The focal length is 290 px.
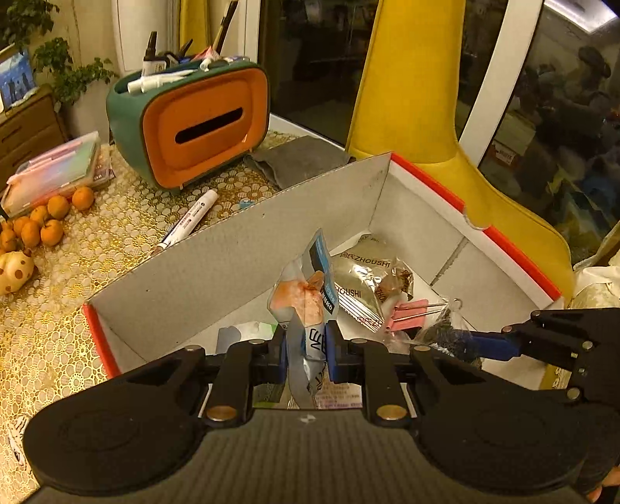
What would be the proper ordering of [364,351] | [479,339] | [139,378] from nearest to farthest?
[139,378] < [364,351] < [479,339]

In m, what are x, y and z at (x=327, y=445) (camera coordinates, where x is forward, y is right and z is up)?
(0.050, 0.004, -0.038)

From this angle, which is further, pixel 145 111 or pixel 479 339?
pixel 145 111

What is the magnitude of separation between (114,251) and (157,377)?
0.285 meters

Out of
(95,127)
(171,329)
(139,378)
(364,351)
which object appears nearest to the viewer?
(139,378)

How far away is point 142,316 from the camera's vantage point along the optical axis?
0.580 ft

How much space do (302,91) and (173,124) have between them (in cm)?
170.1

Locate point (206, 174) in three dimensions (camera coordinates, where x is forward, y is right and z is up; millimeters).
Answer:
(384, -143, 119)

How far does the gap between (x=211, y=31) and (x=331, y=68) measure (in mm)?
853

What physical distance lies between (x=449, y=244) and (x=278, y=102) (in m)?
1.530

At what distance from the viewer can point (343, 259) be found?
0.265 metres

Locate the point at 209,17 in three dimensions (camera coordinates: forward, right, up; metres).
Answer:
(0.976, -0.468, 1.160)

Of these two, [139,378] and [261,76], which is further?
[261,76]

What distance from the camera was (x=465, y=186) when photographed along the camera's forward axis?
17.28 inches

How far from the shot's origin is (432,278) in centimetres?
29.2

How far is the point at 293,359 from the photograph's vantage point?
129 millimetres

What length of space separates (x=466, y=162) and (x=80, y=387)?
2.108 feet

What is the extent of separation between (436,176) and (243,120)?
31.4 cm

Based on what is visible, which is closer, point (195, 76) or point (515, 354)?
point (515, 354)

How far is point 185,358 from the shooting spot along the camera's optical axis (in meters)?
0.085

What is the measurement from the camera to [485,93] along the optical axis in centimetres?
64.9

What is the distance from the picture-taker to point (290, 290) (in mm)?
148

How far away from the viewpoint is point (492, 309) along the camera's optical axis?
239 mm
